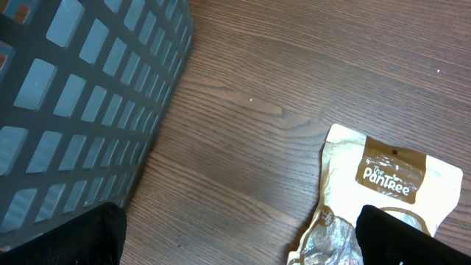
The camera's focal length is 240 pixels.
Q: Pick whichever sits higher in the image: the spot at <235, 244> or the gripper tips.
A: the gripper tips
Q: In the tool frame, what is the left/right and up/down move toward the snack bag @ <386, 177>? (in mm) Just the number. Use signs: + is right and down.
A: +174, +94
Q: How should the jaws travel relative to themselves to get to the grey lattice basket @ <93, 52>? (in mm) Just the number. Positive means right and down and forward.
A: -91, -51, +88
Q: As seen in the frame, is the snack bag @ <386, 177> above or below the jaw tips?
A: above
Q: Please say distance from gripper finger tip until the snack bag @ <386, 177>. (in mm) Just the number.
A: 249
